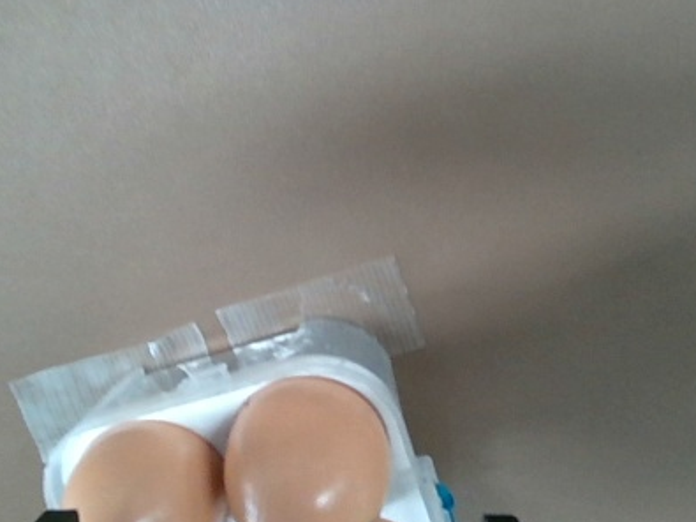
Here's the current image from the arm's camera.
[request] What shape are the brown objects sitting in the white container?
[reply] They are rounded, like eggs.
[request] Estimate the camera's range to point (404, 74).
[reply] 18.6 centimeters
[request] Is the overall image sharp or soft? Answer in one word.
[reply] Soft
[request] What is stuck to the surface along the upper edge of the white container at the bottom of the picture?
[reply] Strips of translucent tape
[request] The box near (353, 344) is how far from the camera?
[reply] 19.7 centimeters
[request] From where this photo was taken, how far away is point (173, 223)?
[reply] 20.0 centimeters
